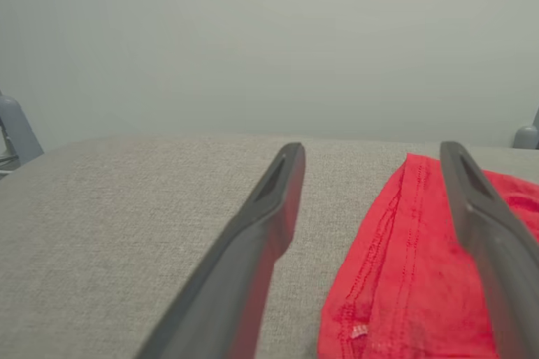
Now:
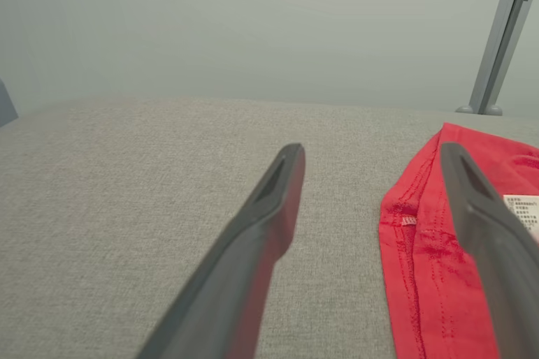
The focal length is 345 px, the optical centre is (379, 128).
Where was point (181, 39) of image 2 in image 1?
[208, 57]
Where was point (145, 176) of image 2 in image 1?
[161, 292]
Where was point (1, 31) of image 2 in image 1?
[14, 51]
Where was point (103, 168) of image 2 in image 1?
[105, 276]
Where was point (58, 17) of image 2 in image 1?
[73, 35]
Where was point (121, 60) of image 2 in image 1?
[144, 81]
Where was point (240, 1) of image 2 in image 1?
[273, 12]
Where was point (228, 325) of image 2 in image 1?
on the gripper
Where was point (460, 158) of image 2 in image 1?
on the gripper
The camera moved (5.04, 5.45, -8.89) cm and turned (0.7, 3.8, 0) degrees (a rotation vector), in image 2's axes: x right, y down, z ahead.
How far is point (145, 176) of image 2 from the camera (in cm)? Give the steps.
In image 1: (161, 292)
Lens distortion: too large to triangulate
Depth by eye ≈ 26.3 cm
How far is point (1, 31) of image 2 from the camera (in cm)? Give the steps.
In image 1: (14, 51)
Lens distortion: too large to triangulate
Depth by eye ≈ 57.4 cm
